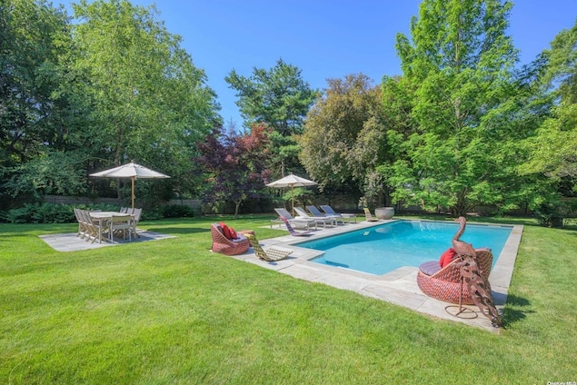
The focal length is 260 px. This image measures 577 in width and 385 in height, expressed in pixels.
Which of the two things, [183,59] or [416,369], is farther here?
[183,59]

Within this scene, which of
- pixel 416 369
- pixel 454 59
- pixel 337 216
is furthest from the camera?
pixel 454 59

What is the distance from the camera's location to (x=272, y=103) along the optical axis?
974 inches

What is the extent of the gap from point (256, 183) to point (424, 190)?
33.7 ft

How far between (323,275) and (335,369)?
2.60 metres

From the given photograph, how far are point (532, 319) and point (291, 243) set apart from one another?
18.5 ft

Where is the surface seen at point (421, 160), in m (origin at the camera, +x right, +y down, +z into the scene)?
(7.80, -1.90, 15.57)

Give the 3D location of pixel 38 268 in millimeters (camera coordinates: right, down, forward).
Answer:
(-4646, 1411, 4927)

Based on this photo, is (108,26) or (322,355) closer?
(322,355)

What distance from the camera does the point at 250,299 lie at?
146 inches

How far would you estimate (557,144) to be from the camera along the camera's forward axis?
8021 millimetres

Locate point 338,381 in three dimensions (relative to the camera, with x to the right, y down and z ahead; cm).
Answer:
(40, 153, 214)

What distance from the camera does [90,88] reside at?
45.6ft

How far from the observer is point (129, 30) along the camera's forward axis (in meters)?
14.5

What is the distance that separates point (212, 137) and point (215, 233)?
455 inches

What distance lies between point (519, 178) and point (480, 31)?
8.67 m

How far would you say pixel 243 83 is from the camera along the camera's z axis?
2554 cm

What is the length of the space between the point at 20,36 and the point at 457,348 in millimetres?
21760

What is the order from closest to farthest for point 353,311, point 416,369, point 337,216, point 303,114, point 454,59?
1. point 416,369
2. point 353,311
3. point 337,216
4. point 454,59
5. point 303,114

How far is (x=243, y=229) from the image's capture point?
11.4 meters

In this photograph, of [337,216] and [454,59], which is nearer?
[337,216]

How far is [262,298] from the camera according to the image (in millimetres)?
3736

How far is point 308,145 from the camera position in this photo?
18441mm
